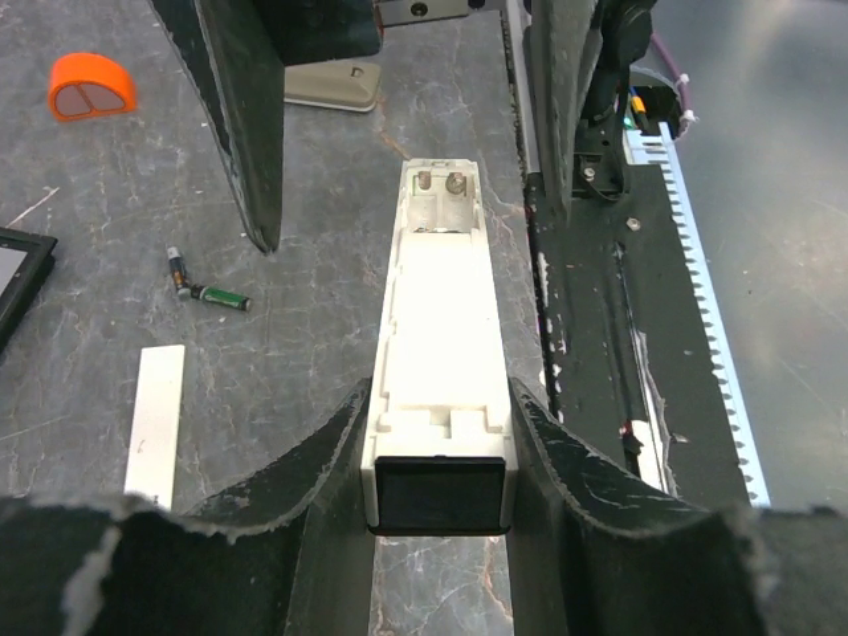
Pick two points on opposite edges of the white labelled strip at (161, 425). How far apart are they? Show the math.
Real size ~ 3.0 cm
Opposite edges: (132, 422), (178, 427)
Size in the image = sqrt((178 - 132)**2 + (427 - 422)**2) = 46 px
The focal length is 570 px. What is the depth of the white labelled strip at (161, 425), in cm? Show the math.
Distance from the camera = focal length * real size / size in the image = 570 * 3.0 / 46 = 37.2 cm
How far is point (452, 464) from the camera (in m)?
0.10
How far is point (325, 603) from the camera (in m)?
0.08
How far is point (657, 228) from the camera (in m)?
0.44
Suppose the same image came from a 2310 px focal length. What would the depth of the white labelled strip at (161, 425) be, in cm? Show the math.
Distance from the camera = focal length * real size / size in the image = 2310 * 3.0 / 46 = 150.7 cm
